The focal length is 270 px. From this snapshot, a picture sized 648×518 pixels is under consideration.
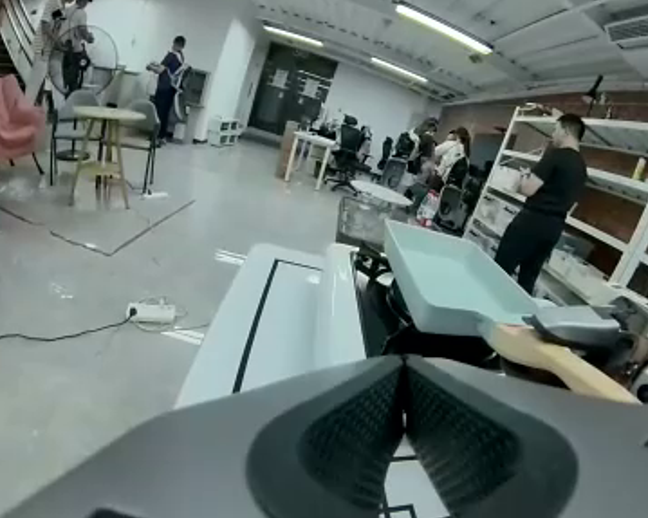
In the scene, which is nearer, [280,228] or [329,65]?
[280,228]

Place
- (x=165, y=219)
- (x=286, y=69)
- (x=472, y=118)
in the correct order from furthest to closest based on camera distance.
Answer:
(x=286, y=69)
(x=472, y=118)
(x=165, y=219)

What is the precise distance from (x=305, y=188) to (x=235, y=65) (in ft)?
10.810

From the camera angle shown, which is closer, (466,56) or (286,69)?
(466,56)

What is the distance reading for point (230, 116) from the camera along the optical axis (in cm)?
565.3

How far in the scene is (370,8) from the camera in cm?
276.7

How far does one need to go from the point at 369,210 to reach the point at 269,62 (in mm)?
5352

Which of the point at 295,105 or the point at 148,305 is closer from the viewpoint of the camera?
the point at 148,305

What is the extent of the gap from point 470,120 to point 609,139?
328.9 centimetres

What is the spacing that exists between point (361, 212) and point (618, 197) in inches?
94.95

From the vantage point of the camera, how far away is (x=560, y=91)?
7.434 feet

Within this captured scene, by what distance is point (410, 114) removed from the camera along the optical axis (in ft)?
14.922

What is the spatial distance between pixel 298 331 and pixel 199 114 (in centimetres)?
550.9

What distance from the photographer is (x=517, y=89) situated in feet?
10.359

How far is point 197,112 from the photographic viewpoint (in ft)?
14.912

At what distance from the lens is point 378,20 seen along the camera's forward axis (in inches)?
132.16

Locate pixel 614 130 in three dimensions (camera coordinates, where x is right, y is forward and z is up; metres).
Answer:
(2.246, 1.215, 0.991)

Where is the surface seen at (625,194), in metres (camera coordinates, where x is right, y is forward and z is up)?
(2.566, 1.397, 0.505)

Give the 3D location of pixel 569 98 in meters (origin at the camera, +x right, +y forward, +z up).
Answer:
(2.966, 2.126, 2.002)

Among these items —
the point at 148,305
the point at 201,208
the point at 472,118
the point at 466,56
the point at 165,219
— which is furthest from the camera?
the point at 472,118

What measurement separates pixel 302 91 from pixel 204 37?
208.9 centimetres

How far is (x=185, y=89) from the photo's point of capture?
4.116 m

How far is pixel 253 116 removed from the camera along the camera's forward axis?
5.412 meters
